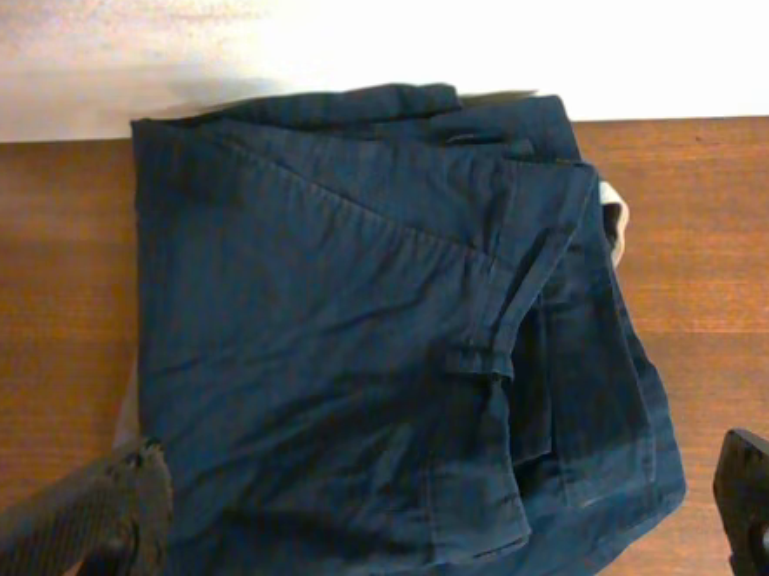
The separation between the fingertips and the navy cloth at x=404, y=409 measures 191 mm.
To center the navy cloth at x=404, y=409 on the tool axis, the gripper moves 21 mm to the left and 116 mm down.
